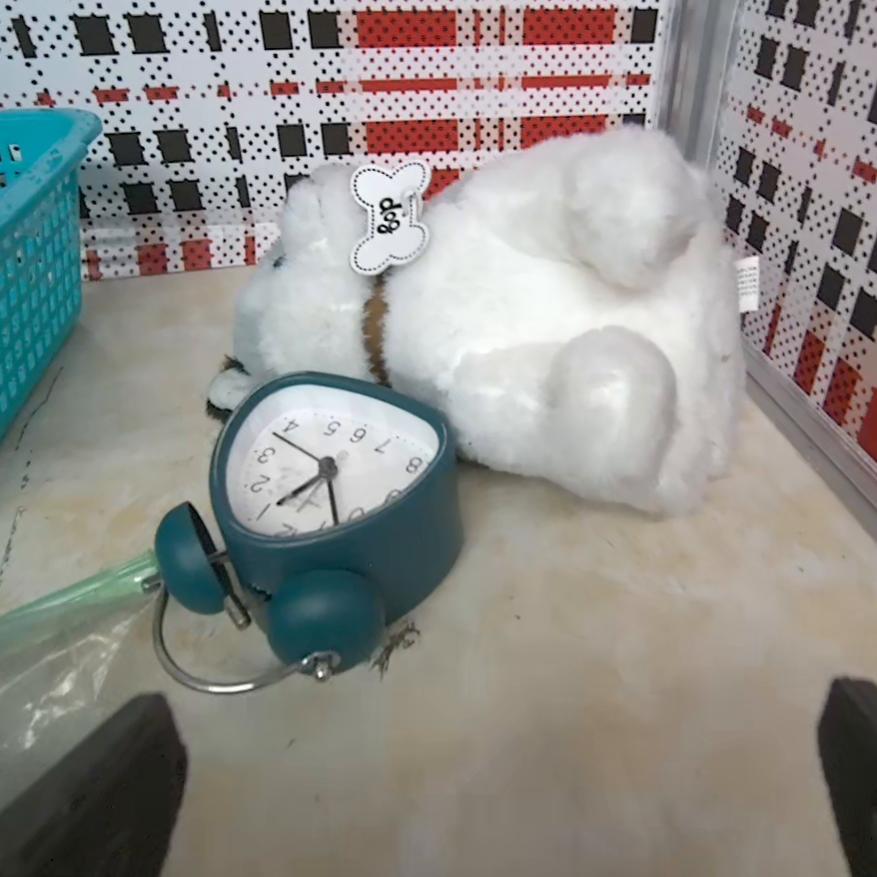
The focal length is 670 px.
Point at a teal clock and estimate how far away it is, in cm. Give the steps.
Pixel: (332, 467)
Endpoints: (209, 480), (407, 611)
Apparent span = sqrt((407 - 209)**2 + (611 - 480)**2) = 237 px
Real span ~ 8.1 cm
Distance = focal length * real span / apparent span = 670 * 8.1 / 237 = 22.9 cm
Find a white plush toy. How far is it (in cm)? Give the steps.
Pixel: (544, 323)
Endpoints: (461, 453), (536, 146)
Apparent span = sqrt((536 - 461)**2 + (453 - 146)**2) = 316 px
Real span ~ 11.3 cm
Distance = focal length * real span / apparent span = 670 * 11.3 / 316 = 24.0 cm
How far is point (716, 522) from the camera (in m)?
0.29
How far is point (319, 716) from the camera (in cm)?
22.0
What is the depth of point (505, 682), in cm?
23.1
